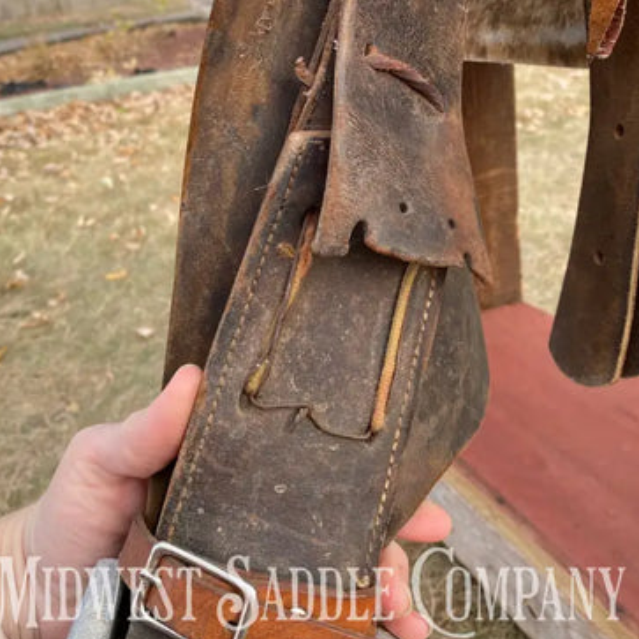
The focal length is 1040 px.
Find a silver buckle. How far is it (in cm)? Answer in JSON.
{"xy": [212, 571], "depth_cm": 38.8}
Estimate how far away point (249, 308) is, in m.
0.41
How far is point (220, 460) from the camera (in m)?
0.40
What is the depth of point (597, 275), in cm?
50.3
